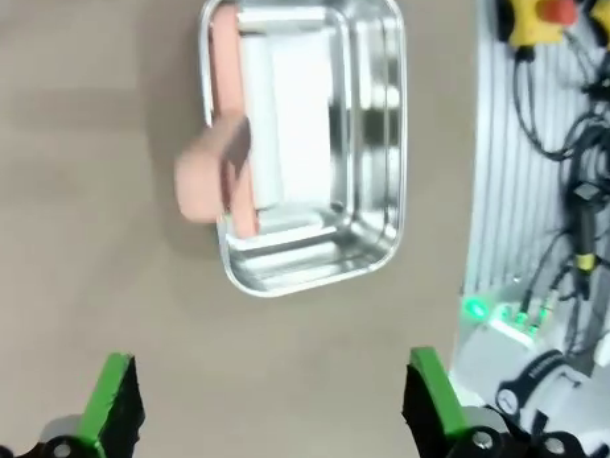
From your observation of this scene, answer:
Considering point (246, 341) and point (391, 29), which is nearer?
point (391, 29)

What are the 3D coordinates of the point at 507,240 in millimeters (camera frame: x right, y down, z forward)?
(307, 18, 684)

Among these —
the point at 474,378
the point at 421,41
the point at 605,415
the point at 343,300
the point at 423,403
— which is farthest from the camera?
the point at 474,378

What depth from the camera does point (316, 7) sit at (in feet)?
0.980

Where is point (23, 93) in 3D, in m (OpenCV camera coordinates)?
(-0.168, -0.083, 0.246)

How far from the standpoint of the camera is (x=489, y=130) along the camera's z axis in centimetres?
60.1

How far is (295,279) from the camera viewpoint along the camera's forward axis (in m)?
0.305

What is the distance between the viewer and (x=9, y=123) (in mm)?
247

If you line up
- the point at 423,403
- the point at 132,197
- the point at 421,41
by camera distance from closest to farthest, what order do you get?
the point at 423,403 → the point at 132,197 → the point at 421,41

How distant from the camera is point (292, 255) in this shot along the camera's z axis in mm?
335

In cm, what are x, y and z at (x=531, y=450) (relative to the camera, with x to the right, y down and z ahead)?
(5.2, 4.9, 9.2)

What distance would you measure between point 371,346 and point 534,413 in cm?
32.3

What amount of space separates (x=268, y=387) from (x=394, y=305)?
5.19 inches

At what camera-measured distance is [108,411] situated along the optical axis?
0.107 metres

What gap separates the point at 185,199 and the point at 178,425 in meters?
0.283

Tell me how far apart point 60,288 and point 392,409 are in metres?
0.347

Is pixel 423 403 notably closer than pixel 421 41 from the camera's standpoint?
Yes

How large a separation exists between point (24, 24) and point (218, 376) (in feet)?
0.963

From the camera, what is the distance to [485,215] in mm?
645

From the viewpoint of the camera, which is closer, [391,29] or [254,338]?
[391,29]

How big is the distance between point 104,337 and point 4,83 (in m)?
0.187

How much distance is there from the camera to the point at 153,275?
12.54 inches

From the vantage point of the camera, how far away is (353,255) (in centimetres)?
33.3
